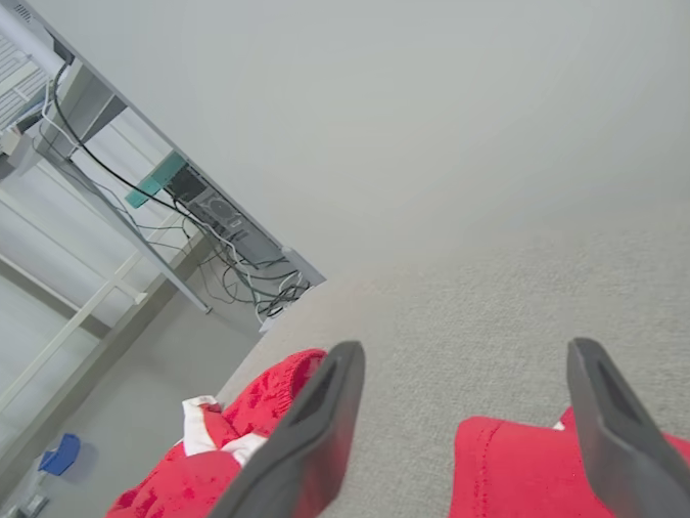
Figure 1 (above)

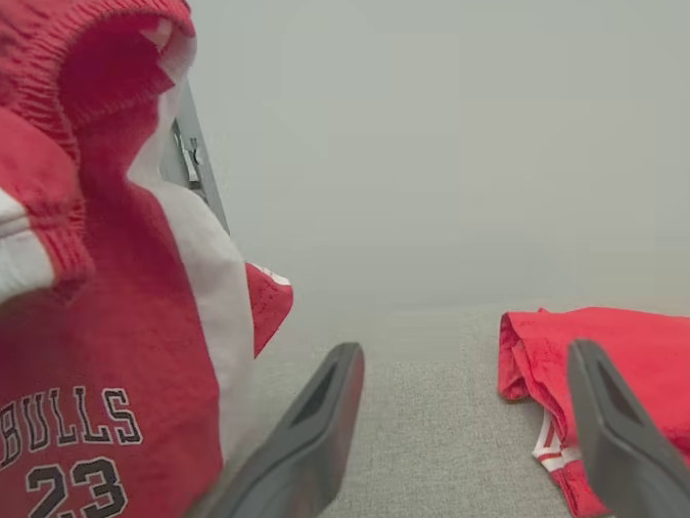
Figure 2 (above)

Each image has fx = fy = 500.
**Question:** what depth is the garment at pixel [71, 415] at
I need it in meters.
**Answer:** About 0.21 metres.

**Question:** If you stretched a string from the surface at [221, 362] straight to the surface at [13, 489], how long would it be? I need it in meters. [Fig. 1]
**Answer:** About 1.20 metres.

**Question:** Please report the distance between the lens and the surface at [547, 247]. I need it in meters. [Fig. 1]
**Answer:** About 0.33 metres.

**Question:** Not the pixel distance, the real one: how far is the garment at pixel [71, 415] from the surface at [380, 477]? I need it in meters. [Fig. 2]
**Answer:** About 0.14 metres.

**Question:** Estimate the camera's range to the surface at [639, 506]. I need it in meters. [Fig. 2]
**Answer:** About 0.06 metres.

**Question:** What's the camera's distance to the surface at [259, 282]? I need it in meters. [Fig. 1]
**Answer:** About 1.95 metres.

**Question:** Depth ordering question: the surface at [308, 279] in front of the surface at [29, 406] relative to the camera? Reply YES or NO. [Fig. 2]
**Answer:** NO.

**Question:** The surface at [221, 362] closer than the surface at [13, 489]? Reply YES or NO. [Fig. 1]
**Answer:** YES.

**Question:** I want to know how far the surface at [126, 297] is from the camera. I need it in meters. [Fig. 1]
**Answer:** About 2.61 metres.

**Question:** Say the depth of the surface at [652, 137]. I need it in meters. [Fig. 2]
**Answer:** About 0.64 metres.

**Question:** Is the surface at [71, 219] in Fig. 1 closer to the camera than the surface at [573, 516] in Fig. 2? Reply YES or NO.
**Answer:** NO.

